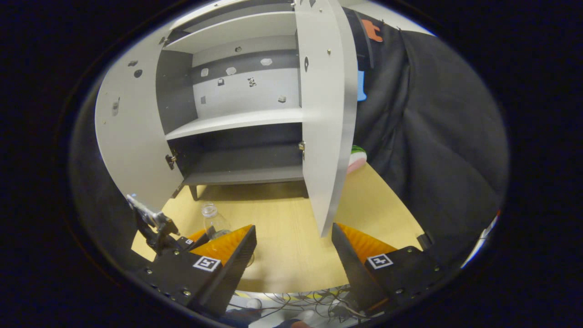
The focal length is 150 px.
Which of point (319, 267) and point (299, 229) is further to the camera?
point (299, 229)

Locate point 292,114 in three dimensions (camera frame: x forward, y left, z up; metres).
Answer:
(0.428, 0.000, 0.189)

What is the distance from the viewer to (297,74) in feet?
1.695

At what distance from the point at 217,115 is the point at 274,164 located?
0.376 meters

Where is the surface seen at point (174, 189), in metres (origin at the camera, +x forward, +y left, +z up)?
(0.402, 0.434, -0.093)

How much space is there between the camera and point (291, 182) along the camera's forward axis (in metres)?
0.633

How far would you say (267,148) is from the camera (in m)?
0.677

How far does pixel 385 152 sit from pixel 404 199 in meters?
0.446

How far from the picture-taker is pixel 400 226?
370 mm

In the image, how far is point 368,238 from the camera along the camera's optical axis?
10.3 centimetres

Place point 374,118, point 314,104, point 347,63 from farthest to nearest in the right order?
point 374,118, point 314,104, point 347,63

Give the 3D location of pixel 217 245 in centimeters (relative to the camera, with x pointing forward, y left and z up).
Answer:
(9.5, 6.3, -7.5)

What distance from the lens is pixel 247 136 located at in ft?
2.208

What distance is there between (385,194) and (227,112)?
800 mm

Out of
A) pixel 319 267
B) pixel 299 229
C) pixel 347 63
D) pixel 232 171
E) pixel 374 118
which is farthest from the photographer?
pixel 374 118

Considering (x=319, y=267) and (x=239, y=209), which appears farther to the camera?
(x=239, y=209)

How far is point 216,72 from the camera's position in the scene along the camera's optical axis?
451mm

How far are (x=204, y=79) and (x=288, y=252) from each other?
0.842 meters

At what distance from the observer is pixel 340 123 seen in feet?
0.468

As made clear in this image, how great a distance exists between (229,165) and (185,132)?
25.5 cm

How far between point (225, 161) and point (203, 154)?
0.189 m

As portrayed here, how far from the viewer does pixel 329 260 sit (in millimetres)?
323

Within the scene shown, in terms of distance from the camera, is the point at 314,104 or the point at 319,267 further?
the point at 319,267
